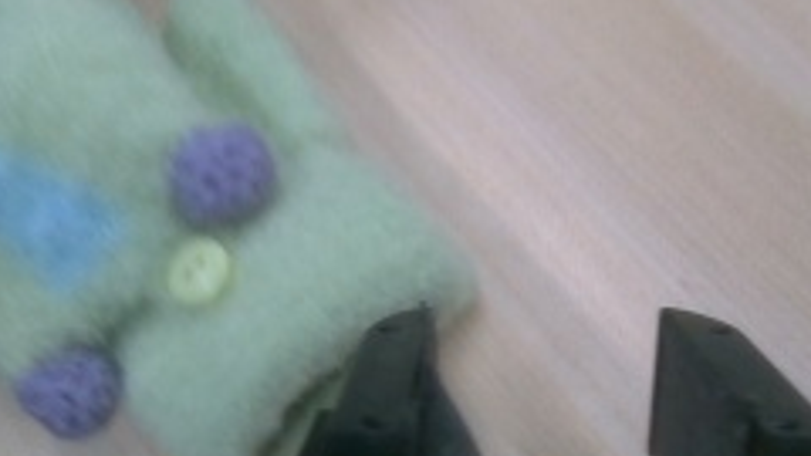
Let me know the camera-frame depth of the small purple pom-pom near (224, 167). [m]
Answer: The depth is 0.115 m.
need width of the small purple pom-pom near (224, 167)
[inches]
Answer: Just about 0.6 in.
